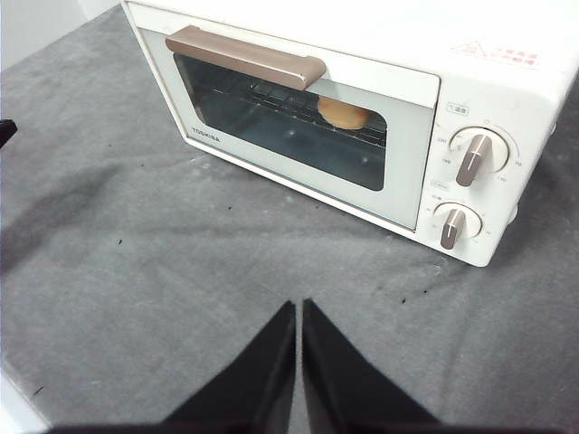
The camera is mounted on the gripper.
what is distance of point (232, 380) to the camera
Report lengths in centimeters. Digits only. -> 7.9
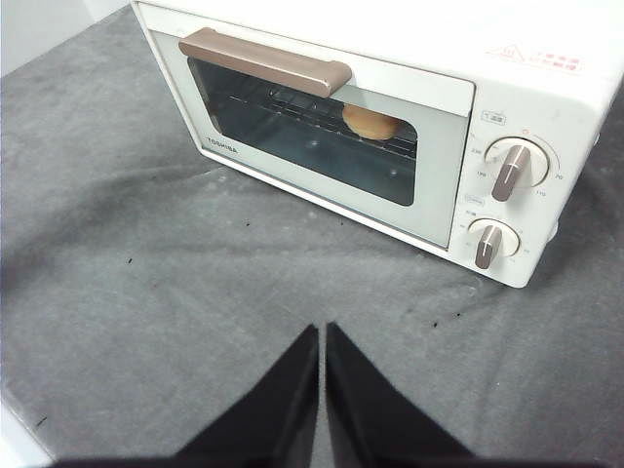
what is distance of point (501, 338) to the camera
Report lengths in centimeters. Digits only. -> 35.6
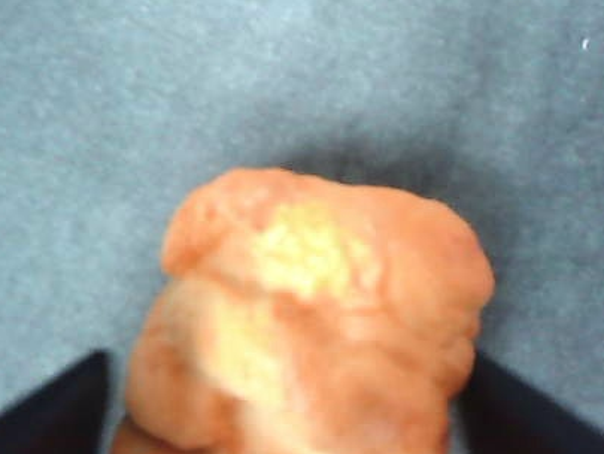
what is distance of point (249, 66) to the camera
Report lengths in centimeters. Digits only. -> 14.5
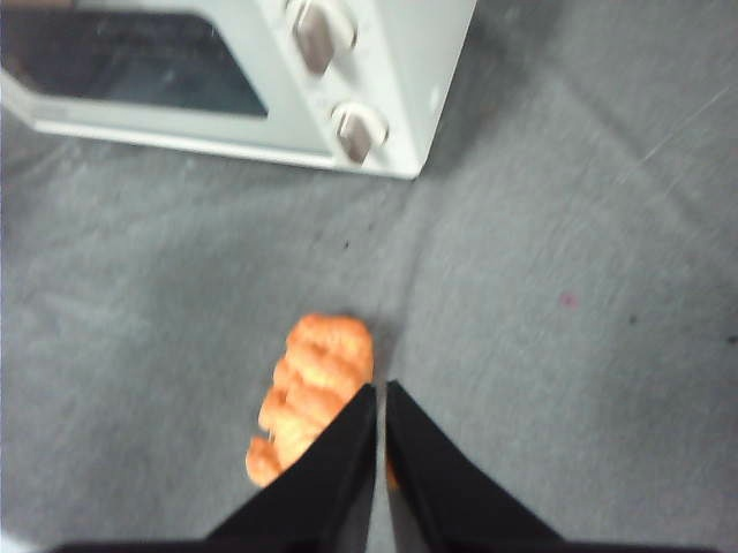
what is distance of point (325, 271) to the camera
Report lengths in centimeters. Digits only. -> 37.3
